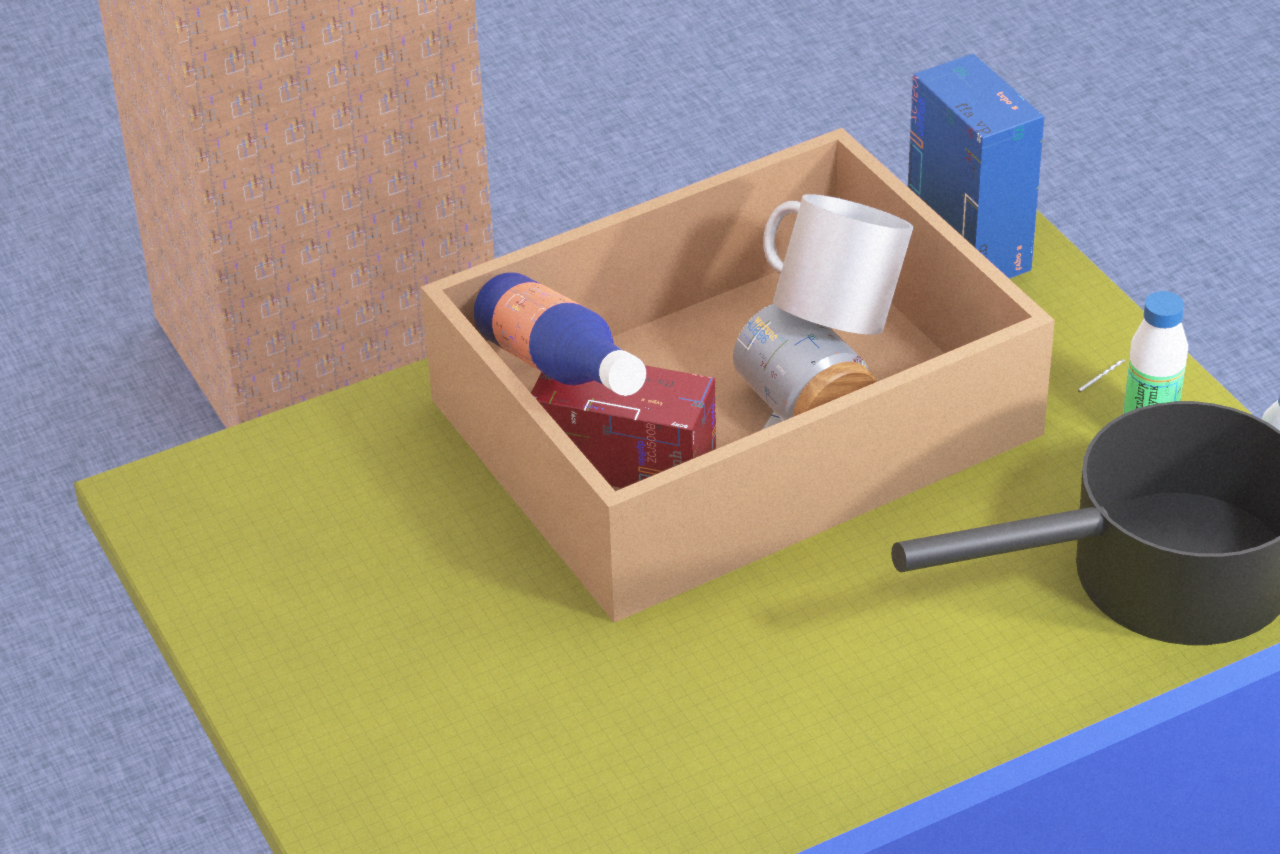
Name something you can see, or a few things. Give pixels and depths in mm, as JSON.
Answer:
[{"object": "box", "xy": [977, 158], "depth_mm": 2366}, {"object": "bottle", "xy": [554, 334], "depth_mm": 2179}]

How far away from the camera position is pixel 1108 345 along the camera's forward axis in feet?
7.88

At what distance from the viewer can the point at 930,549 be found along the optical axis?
6.742 ft

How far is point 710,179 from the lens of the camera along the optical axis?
2.39 meters

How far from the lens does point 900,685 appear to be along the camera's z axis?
2.12 meters

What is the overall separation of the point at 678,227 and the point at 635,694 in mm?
450

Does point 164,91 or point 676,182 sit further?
point 676,182

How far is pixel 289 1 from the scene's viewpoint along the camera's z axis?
10.883ft

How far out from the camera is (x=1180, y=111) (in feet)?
13.85

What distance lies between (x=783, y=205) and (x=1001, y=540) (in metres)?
0.39

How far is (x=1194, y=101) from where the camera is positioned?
423.8 cm

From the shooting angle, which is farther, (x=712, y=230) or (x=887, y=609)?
(x=712, y=230)

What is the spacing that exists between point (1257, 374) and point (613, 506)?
6.175 feet

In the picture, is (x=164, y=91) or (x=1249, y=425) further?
(x=164, y=91)

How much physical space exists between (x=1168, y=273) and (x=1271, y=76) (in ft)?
1.66

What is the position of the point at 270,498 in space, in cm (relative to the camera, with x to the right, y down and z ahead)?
(-29.3, 5.7, 228.7)

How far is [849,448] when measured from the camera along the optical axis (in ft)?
7.22

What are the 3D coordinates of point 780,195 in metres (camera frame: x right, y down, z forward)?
(0.118, -0.195, 2.426)
